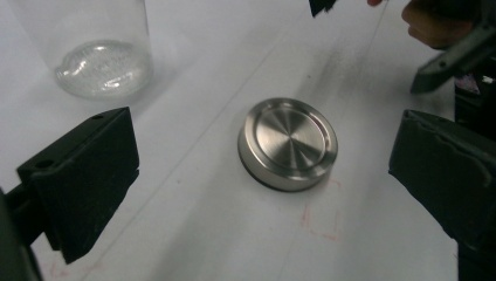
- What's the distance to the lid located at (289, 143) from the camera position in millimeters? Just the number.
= 182
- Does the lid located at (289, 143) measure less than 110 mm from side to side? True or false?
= True.
